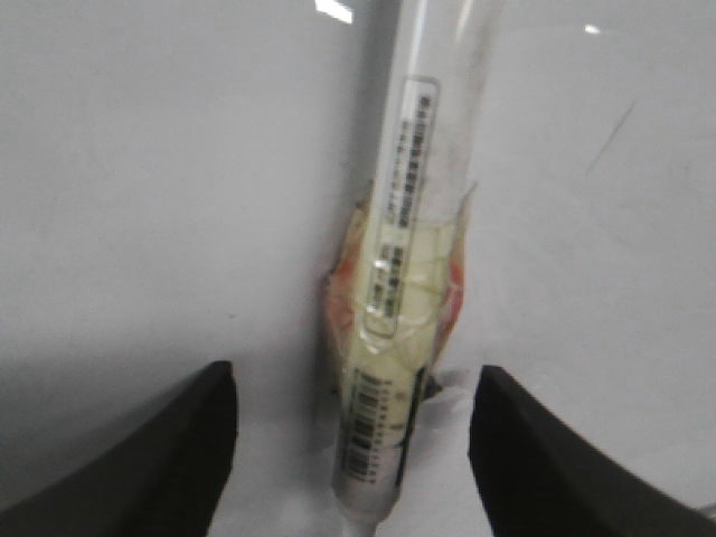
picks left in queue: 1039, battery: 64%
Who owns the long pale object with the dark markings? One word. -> Unknown
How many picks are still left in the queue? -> There are 1039 picks left in the queue.
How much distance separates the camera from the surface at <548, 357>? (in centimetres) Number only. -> 14.1
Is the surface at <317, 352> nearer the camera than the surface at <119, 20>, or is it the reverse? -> surface at <119, 20>
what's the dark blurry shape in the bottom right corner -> a gripper finger
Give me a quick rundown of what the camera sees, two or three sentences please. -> A long pale stick-like object with dark markings along it runs from the top of the frame down to the bottom, with a yellowish and reddish thing around or behind its middle. Two dark, blurry gripper fingers come in from the lower left and lower right. The background is a plain grey surface.
